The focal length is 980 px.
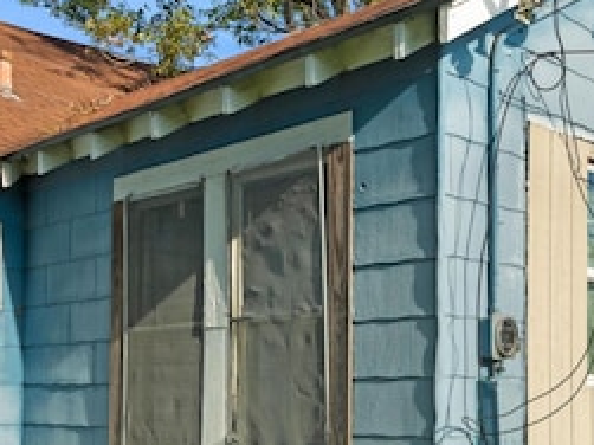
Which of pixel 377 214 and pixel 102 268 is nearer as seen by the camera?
pixel 377 214

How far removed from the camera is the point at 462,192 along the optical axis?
4495 mm

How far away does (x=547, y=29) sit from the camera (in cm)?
515

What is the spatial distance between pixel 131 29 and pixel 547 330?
8.57 m

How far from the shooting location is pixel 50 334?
6.80 m

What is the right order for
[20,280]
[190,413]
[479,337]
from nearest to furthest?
[479,337]
[190,413]
[20,280]

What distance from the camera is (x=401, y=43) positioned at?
177 inches

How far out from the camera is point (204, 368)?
5466 mm

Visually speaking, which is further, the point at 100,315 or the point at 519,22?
the point at 100,315

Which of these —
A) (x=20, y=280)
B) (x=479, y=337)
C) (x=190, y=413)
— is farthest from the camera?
(x=20, y=280)

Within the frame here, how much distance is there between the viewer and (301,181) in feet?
16.6

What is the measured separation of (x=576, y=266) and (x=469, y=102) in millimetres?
1172

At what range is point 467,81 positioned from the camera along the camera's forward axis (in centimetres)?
459

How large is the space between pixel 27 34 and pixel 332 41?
6.63m

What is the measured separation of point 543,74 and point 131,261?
2724mm

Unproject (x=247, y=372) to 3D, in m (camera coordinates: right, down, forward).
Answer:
(-0.26, 0.80, 5.21)

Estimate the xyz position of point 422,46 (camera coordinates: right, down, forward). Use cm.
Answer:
(58, -81, 449)

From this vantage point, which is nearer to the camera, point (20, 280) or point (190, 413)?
point (190, 413)

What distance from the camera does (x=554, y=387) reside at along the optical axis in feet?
16.0

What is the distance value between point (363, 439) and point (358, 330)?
511mm

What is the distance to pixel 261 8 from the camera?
14.2 metres

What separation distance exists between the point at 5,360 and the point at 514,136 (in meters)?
4.00

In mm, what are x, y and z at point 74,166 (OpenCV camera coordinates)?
(-1489, -372, 6724)
